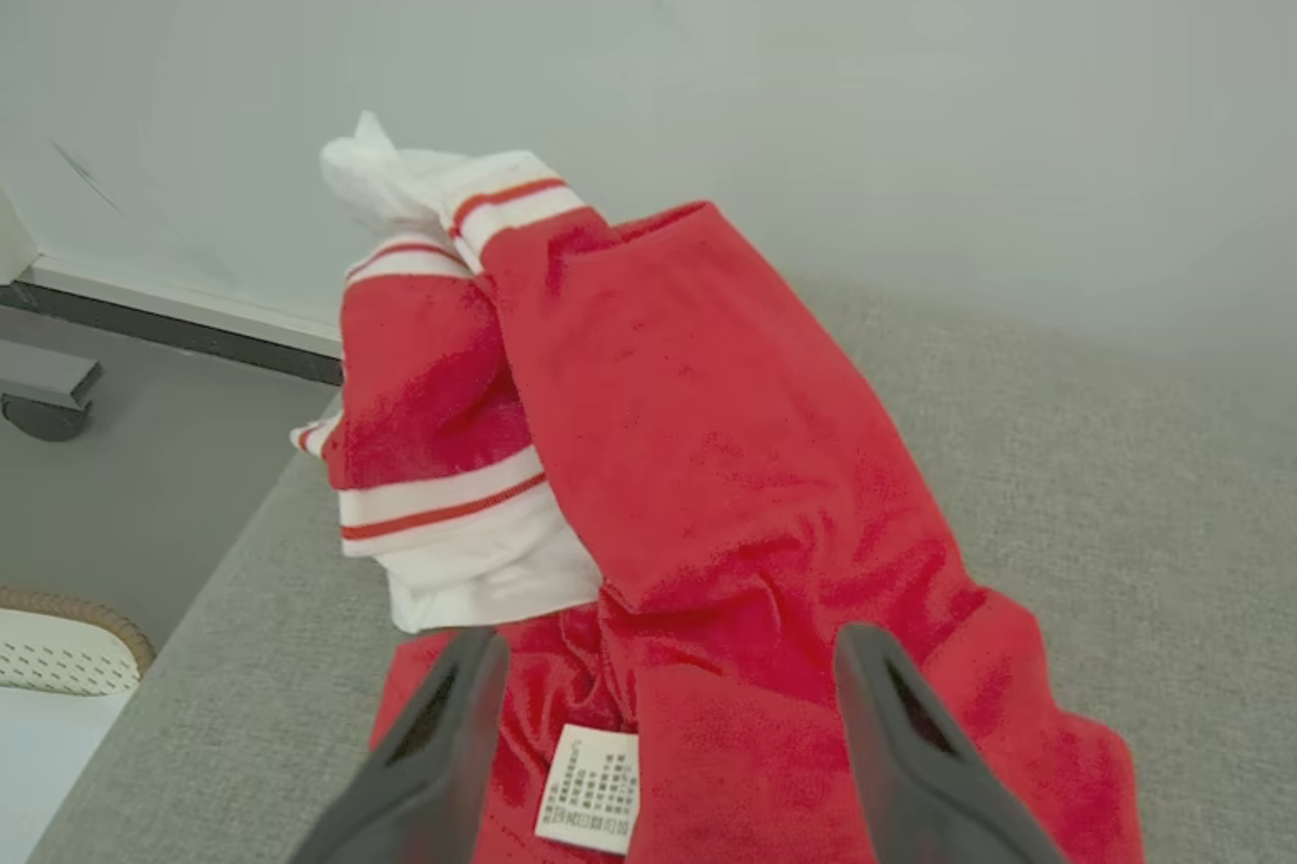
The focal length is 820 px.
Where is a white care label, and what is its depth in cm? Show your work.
Position in the image: (589, 791)
Endpoints: (580, 846), (605, 731)
Apparent size = sqrt((605 - 580)^2 + (846 - 731)^2) = 118 px
Actual size: about 2.2 cm
Depth = focal length * actual size / apparent size = 820 * 2.2 / 118 = 15.3 cm
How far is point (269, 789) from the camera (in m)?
0.191
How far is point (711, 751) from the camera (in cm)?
15.1
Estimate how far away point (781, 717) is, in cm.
15.4
